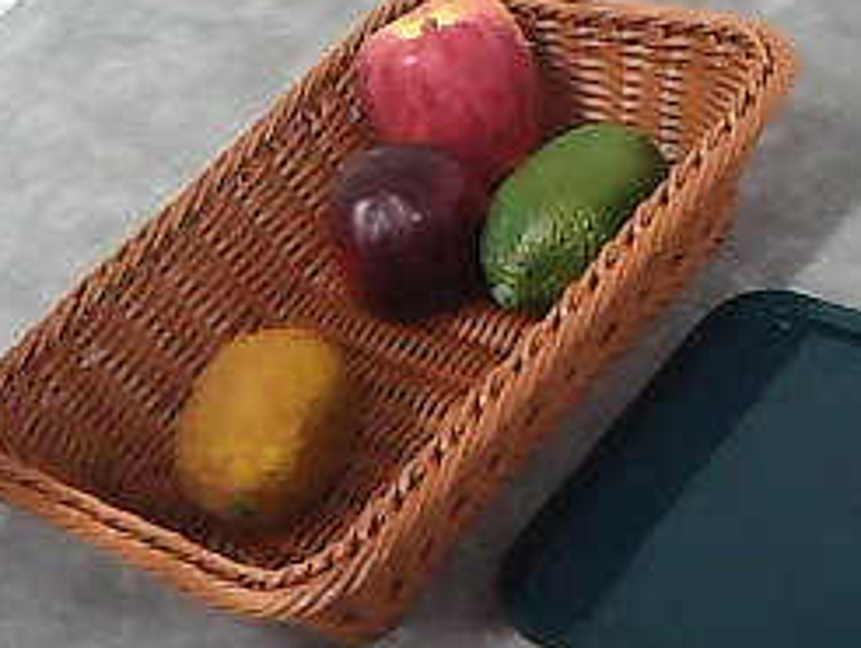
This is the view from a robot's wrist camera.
Q: Say the depth of the fruit at (x=582, y=183).
A: 54.0 centimeters
Q: real length of the fruit at (x=582, y=183)?
A: 7.4 centimeters
